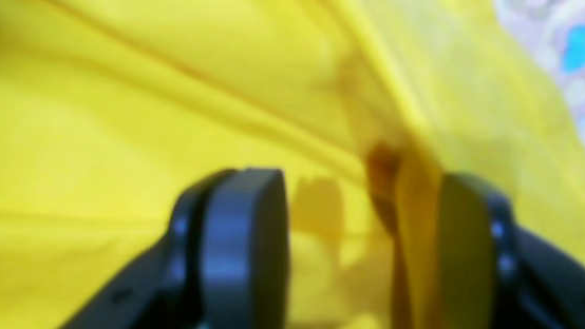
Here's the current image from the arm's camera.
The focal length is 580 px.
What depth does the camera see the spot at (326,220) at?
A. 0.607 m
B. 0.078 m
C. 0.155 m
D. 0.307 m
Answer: C
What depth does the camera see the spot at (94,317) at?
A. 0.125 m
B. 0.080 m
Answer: B
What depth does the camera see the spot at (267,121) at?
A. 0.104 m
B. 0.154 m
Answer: B
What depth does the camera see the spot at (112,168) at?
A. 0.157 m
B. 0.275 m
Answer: A
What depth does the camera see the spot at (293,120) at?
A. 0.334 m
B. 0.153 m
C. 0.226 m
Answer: B
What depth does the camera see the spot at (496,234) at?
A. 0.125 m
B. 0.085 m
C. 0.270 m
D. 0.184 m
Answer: B
